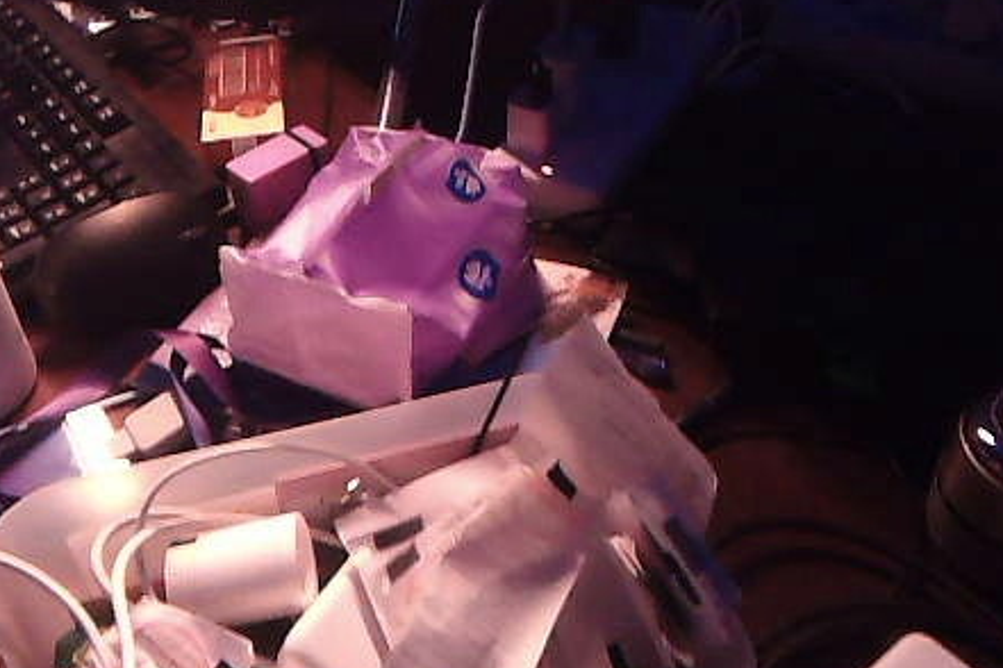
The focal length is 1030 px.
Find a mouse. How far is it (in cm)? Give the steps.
Location: (128, 264)
Endpoints: (123, 201), (133, 326)
Span in pixels = √((133 − 123)² + (326 − 201)²) = 125 px
Physical span ≈ 6.3 cm
Distance from the camera = focal length × physical span / span in pixels = 1030 × 6.3 / 125 = 51.9 cm
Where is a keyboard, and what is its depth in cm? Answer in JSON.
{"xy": [53, 139], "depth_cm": 60.6}
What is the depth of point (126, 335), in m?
0.526
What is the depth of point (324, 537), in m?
0.365
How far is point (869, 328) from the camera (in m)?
0.505
